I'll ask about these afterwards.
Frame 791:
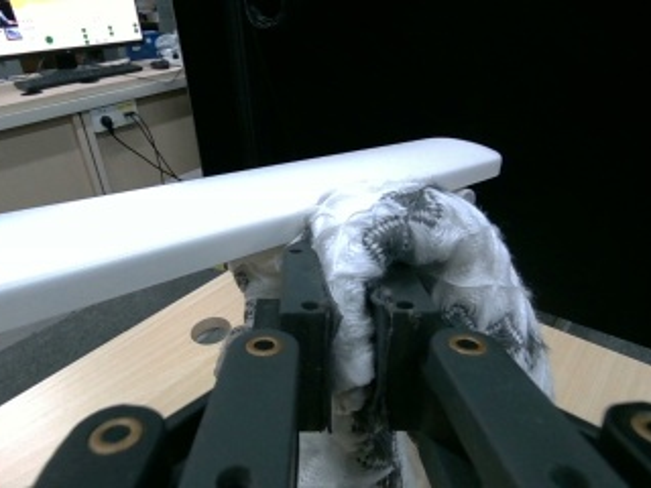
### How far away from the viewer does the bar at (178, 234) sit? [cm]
9.7 cm, roughly.

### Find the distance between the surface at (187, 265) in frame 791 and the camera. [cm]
About 10.3 cm from the camera.

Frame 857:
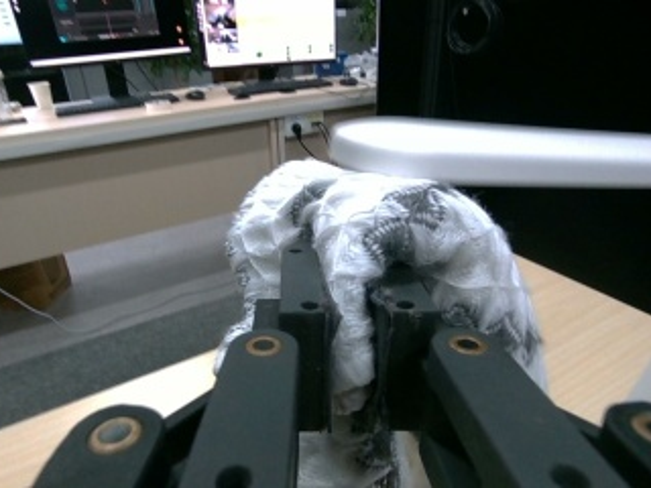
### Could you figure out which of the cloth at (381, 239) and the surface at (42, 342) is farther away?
That's the surface at (42, 342).

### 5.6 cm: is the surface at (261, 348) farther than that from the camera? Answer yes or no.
yes

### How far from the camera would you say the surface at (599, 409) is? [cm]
That's 46.0 cm.

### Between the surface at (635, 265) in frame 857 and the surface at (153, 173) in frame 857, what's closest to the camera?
The surface at (635, 265) in frame 857 sits closer.

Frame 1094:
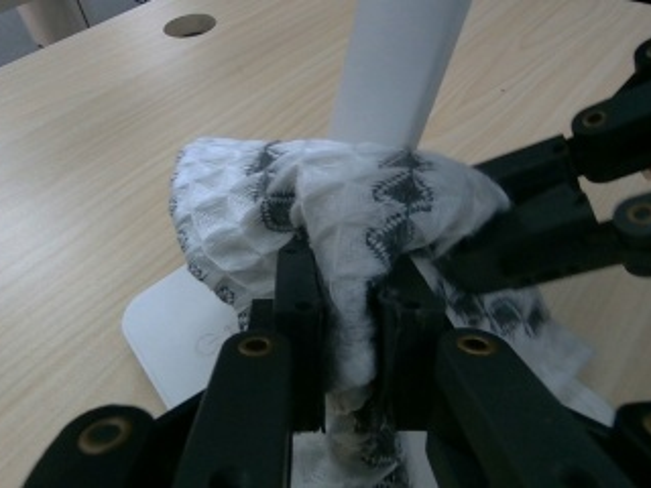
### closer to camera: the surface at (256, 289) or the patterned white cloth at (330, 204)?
The patterned white cloth at (330, 204), I think.

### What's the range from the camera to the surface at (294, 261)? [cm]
8.8 cm or so.

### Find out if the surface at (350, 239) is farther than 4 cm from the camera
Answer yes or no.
yes

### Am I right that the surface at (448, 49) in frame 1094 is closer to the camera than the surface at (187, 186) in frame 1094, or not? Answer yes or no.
no

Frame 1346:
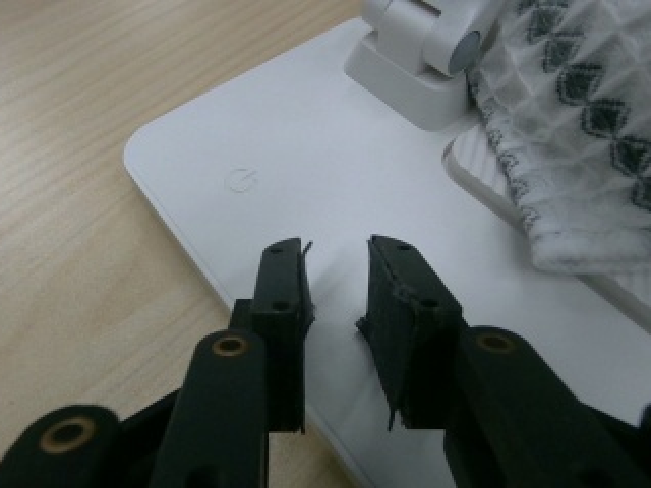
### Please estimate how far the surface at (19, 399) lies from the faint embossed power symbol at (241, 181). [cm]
Looks like 8.5 cm.

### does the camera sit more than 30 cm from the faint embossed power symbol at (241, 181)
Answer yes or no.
no

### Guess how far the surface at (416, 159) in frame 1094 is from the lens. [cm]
The depth is 8.7 cm.

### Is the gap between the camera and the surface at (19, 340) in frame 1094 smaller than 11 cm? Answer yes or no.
no

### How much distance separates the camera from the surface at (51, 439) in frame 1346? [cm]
About 5.3 cm.

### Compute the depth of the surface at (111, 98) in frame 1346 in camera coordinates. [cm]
I'd say 17.8 cm.

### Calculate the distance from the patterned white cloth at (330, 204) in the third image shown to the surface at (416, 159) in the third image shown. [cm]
Somewhere around 1.9 cm.

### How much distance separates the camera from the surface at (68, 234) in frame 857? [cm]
The surface at (68, 234) in frame 857 sits about 145.9 cm away.

